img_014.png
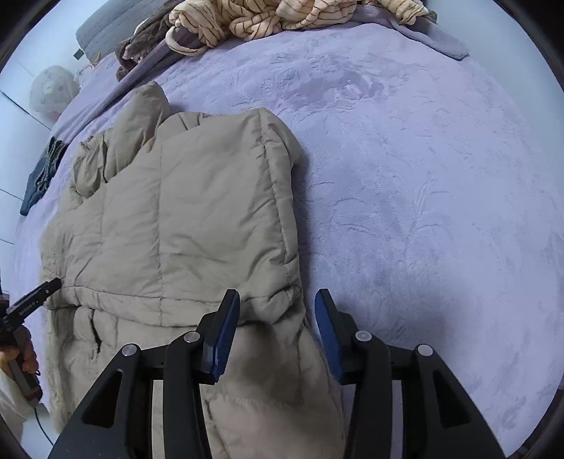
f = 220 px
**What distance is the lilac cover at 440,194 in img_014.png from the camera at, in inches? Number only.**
5.5

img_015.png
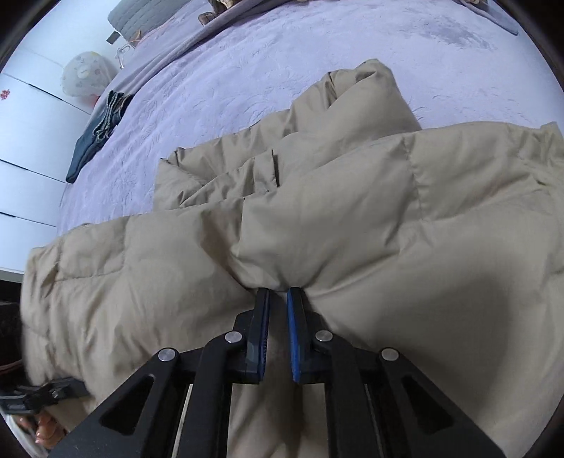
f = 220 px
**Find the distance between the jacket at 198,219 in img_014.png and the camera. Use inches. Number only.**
5.5

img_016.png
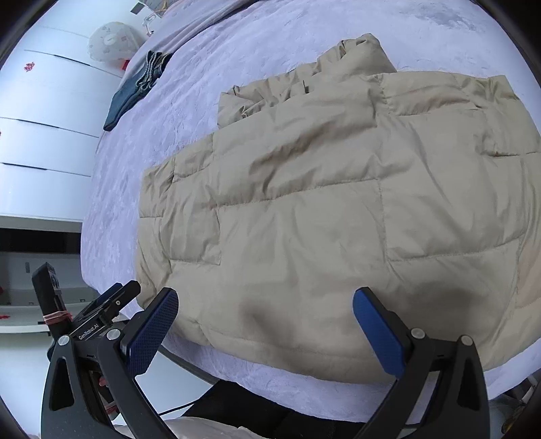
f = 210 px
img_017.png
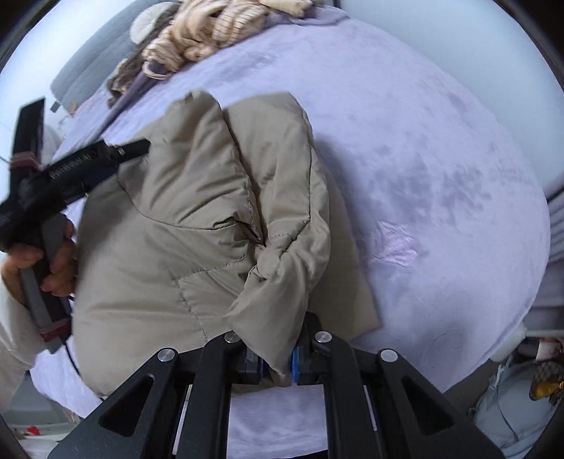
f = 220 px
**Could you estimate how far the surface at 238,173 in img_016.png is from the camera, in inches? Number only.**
6.2

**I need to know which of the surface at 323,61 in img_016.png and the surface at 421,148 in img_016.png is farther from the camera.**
surface at 323,61 in img_016.png

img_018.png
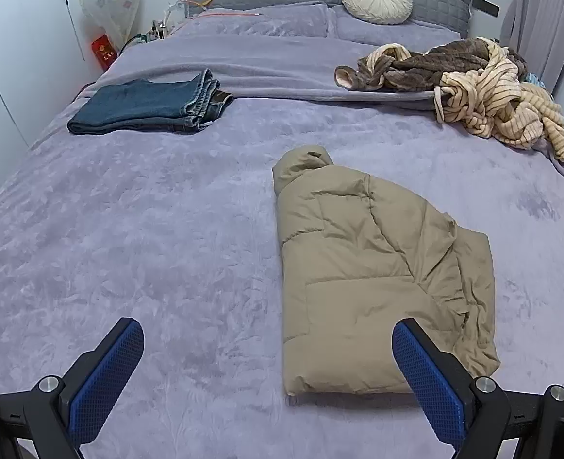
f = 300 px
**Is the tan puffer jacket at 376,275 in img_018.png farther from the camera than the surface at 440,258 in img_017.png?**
yep

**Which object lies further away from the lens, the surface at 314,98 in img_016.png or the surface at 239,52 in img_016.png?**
surface at 239,52 in img_016.png

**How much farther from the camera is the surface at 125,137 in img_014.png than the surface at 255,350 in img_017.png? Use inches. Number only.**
4.8

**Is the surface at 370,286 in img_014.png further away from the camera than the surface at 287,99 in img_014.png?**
nope

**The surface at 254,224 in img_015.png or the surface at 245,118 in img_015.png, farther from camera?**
surface at 245,118 in img_015.png

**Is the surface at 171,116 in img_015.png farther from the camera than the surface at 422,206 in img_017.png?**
yep

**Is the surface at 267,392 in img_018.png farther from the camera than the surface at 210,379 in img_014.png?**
yep

